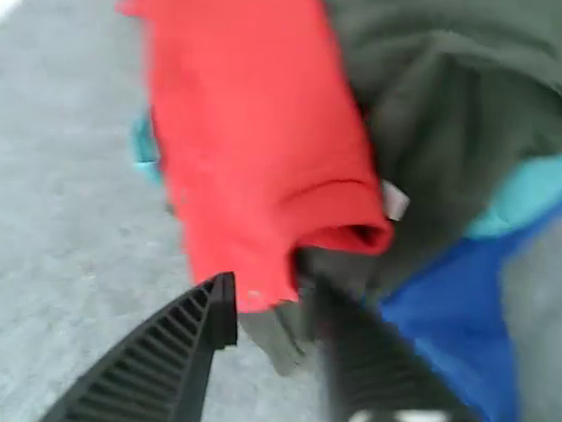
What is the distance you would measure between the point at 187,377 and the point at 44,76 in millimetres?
332

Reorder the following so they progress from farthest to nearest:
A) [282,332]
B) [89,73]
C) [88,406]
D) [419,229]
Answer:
[89,73] > [282,332] > [419,229] > [88,406]

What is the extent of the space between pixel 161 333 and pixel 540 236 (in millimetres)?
225

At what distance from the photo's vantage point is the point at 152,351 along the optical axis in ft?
0.321

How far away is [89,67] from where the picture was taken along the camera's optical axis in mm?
343

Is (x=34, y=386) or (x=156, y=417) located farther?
(x=34, y=386)

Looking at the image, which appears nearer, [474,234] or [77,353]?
[474,234]

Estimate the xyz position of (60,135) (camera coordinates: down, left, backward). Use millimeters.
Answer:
(-55, 161, -340)

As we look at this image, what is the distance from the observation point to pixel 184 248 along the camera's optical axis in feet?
0.990

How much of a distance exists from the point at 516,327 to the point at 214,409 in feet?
0.578

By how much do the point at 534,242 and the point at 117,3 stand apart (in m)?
0.320

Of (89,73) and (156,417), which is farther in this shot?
(89,73)

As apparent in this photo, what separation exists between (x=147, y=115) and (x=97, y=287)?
119 mm

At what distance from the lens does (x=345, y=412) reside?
0.265ft

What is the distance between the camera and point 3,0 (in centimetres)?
37.5

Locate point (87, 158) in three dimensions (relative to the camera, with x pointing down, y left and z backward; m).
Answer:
(-0.037, 0.137, -0.331)

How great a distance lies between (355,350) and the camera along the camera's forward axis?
0.099 meters

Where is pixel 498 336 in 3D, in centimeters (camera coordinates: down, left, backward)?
(6.5, -11.2, -25.0)

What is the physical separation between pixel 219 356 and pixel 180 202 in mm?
97

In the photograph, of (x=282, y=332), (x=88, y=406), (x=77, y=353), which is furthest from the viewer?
(x=77, y=353)

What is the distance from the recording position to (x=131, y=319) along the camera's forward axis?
0.305 metres

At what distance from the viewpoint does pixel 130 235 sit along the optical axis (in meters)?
0.314

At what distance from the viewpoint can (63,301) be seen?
318 millimetres
